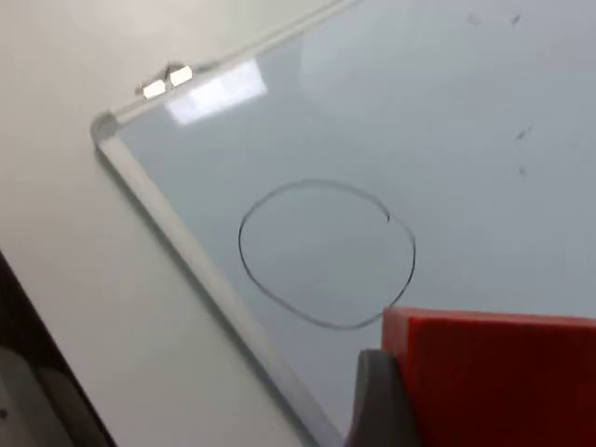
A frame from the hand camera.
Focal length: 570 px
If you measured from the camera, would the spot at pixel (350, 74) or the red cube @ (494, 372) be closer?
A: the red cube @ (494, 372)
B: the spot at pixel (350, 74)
A: the red cube @ (494, 372)

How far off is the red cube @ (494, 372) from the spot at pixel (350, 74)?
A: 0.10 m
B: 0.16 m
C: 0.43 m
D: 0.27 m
C: 0.43 m

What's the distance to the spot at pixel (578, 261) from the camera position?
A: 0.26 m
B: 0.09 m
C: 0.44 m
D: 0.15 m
C: 0.44 m

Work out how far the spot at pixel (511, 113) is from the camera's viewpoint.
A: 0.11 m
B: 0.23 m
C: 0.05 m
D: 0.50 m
D: 0.50 m

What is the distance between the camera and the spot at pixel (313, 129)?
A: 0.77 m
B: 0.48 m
B: 0.48 m

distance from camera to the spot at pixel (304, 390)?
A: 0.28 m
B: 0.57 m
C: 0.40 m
C: 0.40 m

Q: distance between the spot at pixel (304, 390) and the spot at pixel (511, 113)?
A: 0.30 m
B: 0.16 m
A: 0.30 m

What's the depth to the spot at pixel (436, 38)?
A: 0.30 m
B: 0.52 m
B: 0.52 m

